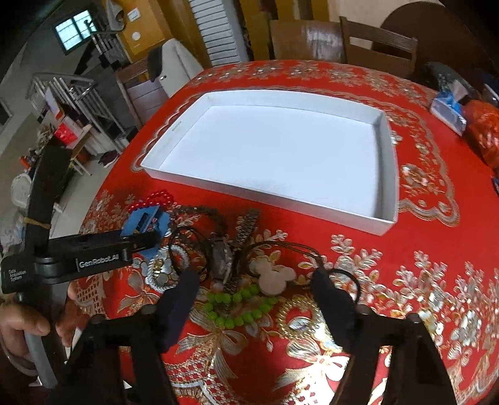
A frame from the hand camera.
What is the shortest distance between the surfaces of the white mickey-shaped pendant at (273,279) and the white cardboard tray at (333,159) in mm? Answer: 52
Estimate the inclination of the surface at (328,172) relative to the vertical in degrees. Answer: 90
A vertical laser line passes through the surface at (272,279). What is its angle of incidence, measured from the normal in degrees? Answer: 18
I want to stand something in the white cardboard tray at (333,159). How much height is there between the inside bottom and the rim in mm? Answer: 29
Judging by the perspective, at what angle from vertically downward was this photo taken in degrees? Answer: 34
